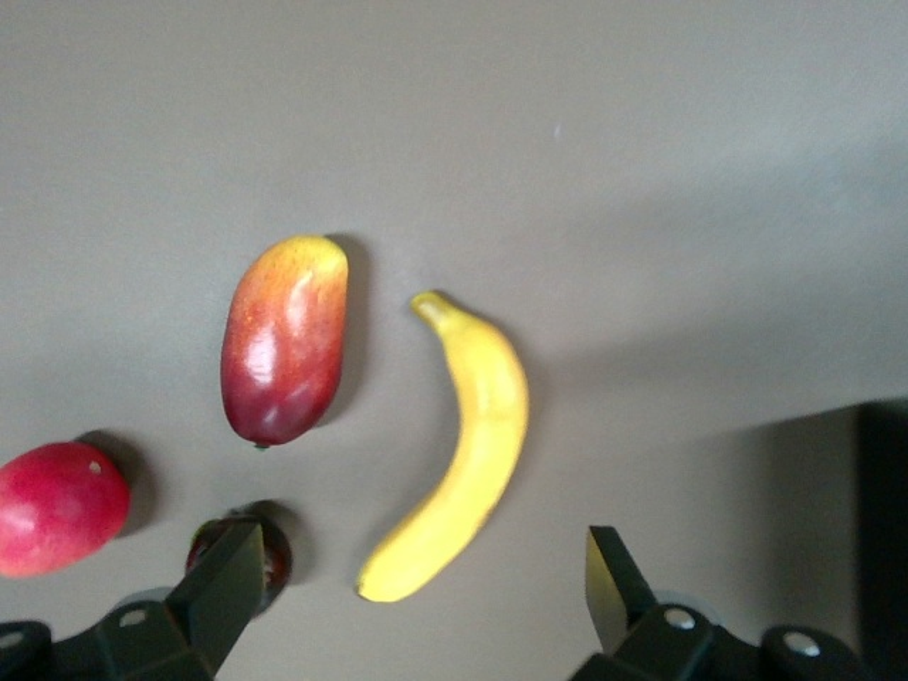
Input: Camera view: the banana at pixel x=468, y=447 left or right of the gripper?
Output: Right
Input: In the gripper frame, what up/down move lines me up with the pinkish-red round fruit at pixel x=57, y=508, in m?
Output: 0.043 metres down
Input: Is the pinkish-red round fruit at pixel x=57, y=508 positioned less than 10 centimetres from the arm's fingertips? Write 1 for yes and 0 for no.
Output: 0
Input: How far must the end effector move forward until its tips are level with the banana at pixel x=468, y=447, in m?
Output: 0.137 metres
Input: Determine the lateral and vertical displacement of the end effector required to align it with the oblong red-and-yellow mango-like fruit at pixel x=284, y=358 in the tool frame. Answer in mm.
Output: 81 millimetres left / 45 millimetres up
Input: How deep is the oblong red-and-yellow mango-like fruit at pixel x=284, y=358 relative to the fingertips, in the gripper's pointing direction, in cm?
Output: 12.6 centimetres
